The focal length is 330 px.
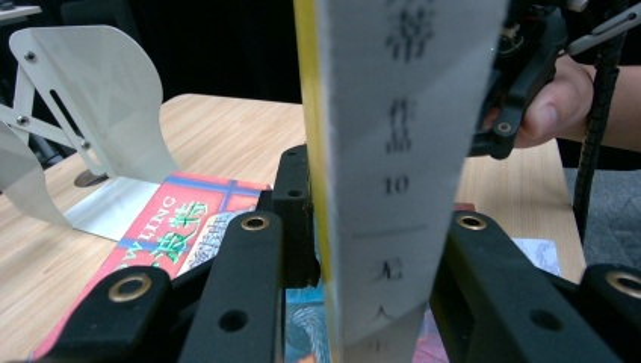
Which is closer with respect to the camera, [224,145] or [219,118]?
[224,145]

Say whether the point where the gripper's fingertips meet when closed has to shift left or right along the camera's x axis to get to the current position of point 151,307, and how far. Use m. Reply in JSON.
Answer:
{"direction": "left", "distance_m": 0.038}

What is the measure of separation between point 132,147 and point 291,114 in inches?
8.84

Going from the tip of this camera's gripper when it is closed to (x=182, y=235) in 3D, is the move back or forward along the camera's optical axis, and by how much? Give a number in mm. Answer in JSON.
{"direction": "forward", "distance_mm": 120}

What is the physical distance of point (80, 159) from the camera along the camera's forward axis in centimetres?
44.5

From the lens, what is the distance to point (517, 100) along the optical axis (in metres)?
0.152

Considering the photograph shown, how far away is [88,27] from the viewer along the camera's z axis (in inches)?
10.70

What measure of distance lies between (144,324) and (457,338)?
0.201ft

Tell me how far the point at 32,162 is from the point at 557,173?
47.0 cm

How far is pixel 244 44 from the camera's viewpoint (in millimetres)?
1258

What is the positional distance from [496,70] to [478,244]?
13.1cm

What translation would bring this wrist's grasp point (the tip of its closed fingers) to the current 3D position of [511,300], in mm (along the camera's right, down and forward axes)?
(22, 18, -57)

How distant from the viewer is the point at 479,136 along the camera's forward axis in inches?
6.17

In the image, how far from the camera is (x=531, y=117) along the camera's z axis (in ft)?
0.552

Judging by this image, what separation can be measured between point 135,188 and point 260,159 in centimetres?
14.7

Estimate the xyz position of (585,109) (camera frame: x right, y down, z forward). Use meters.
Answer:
(0.173, -0.047, 0.212)

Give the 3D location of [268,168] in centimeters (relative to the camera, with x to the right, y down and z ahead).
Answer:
(-6.1, -1.5, 38.7)

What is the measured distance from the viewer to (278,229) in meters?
0.073

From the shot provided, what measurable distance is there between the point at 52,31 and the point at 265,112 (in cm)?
26.9

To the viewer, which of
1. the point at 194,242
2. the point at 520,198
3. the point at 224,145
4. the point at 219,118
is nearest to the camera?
the point at 194,242

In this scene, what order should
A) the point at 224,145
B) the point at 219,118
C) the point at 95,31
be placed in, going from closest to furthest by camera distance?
1. the point at 95,31
2. the point at 224,145
3. the point at 219,118

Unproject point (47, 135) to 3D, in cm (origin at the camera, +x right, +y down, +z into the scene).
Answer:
(-27.7, -4.7, 33.0)

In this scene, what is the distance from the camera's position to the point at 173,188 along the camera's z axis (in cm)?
26.3

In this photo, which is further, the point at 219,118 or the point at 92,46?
the point at 219,118

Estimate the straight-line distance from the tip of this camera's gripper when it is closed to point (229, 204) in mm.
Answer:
159

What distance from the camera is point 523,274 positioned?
60mm

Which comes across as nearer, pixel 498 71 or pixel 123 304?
pixel 123 304
